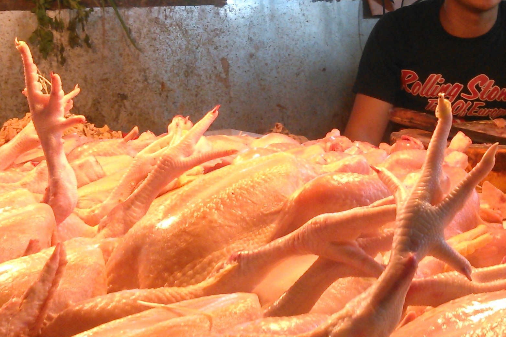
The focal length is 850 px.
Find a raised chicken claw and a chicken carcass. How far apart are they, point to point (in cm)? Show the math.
Raised chicken claw: pixel (51, 134), depth ≈ 83.3 cm
Chicken carcass: pixel (349, 325), depth ≈ 60.1 cm
Difference across the image ≈ 33.1 cm
Depth difference = 83.3 - 60.1 = 23.2 cm
Straight-line distance = sqrt(difference across the image^2 + depth difference^2) = sqrt(33.1^2 + 23.2^2) = 40.4 cm
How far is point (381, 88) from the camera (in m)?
1.78
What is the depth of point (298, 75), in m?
2.01
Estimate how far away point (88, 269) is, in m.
0.72
